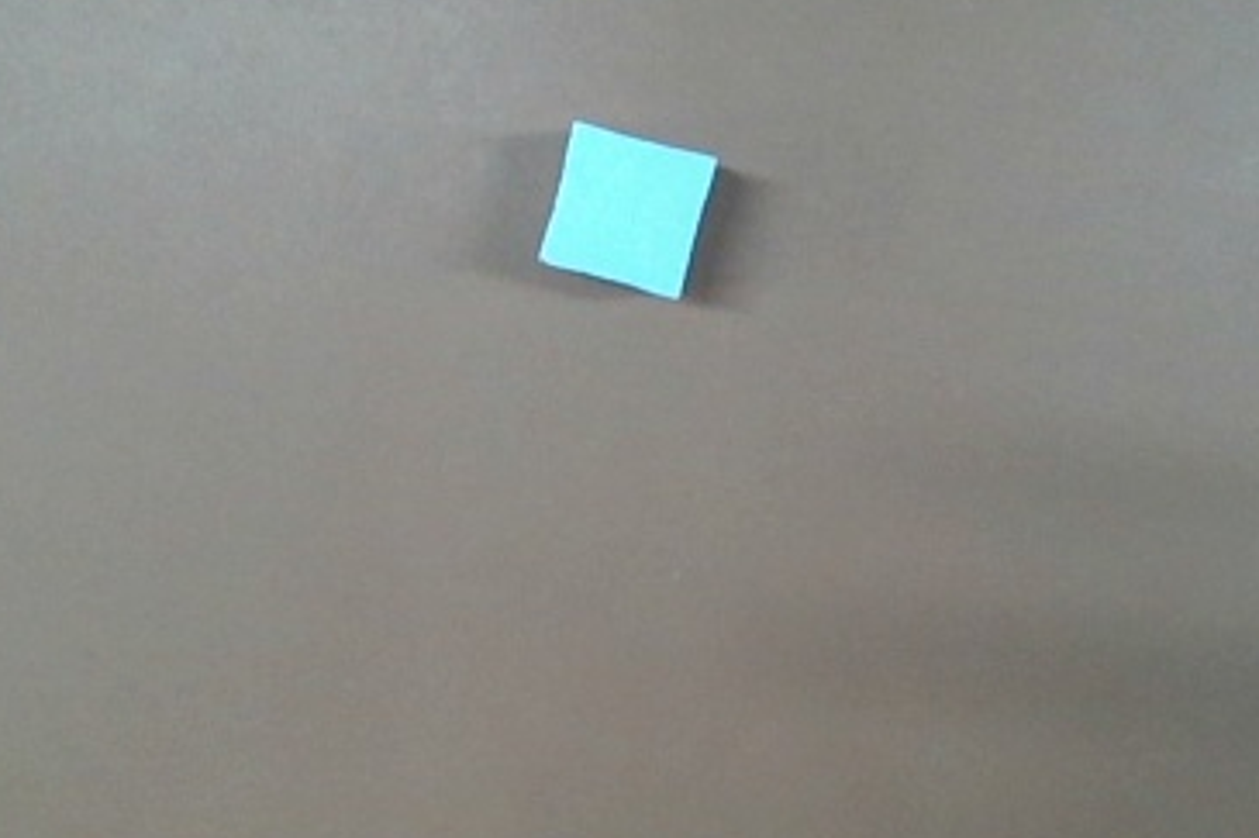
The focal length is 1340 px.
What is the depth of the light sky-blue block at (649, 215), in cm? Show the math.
Real size ~ 5.8 cm
Edges: (559, 192), (699, 229)
Apparent size = sqrt((699 - 559)**2 + (229 - 192)**2) = 145 px
Depth = focal length * real size / apparent size = 1340 * 5.8 / 145 = 53.6 cm
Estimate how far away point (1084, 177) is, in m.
0.59
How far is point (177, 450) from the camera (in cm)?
62.6
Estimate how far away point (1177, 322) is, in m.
0.60
